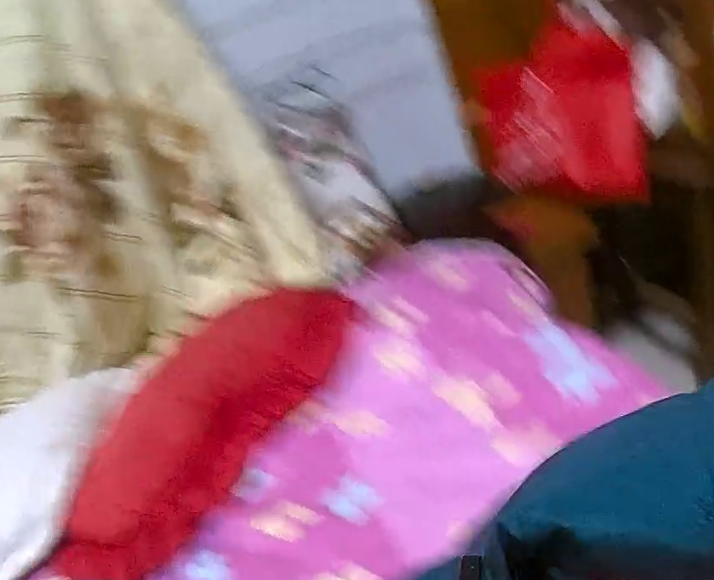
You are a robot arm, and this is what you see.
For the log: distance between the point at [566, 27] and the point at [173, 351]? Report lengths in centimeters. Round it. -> 80 cm
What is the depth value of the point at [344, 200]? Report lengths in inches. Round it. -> 35 in
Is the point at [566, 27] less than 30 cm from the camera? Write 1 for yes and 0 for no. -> 0
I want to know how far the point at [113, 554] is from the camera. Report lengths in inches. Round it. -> 16 in
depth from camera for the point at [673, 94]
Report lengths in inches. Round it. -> 29 in
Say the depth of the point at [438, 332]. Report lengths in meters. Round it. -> 0.49 m
